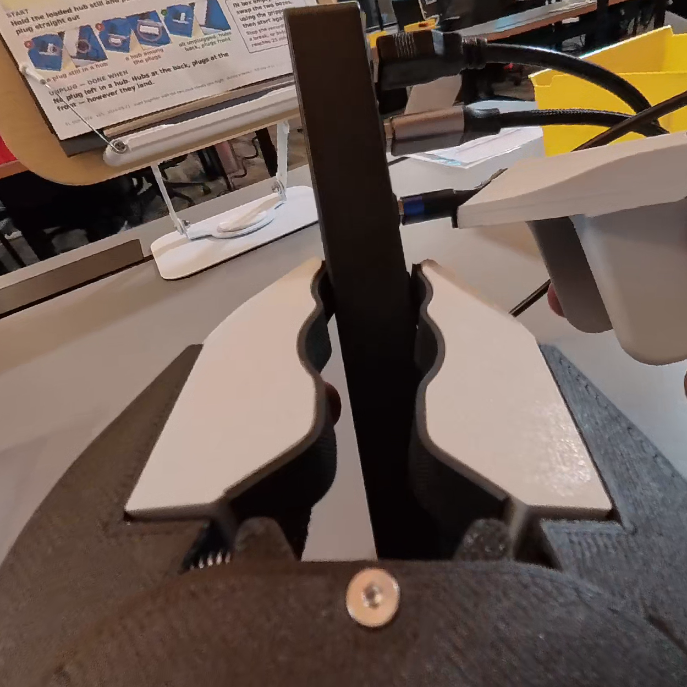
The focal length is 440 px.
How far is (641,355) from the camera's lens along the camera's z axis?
0.112 metres

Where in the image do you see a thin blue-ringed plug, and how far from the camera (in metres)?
(424, 209), 0.123 metres

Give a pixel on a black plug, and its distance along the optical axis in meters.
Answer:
(418, 62), 0.114 meters

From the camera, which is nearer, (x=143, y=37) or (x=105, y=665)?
(x=105, y=665)

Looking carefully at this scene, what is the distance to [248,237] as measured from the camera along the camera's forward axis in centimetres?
52.0

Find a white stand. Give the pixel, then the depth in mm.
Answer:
(230, 231), 538 mm

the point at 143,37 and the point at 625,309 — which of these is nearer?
the point at 625,309

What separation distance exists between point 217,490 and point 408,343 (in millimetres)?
64

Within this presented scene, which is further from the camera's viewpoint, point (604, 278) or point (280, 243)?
point (280, 243)

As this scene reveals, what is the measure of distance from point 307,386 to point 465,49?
10.3 centimetres

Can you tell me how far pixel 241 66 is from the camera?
415 millimetres

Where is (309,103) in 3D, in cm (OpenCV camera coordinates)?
(-0.9, -6.4, 11.3)

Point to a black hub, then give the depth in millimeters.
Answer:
(344, 139), 113 millimeters

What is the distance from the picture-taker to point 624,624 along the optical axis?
1.95 inches

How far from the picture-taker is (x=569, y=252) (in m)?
0.141

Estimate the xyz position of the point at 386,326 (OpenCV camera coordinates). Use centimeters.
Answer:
(1.2, -0.5, 11.8)

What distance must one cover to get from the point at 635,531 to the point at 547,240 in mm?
105

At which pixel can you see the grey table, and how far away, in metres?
(23, 368), 0.415 metres

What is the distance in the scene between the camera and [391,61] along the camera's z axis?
0.373 ft

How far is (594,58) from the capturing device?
16.17 inches

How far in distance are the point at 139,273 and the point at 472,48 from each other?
493 millimetres

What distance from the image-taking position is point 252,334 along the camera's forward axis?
0.324 feet

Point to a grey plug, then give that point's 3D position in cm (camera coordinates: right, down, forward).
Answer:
(430,128), at (2.5, -6.2, 11.8)
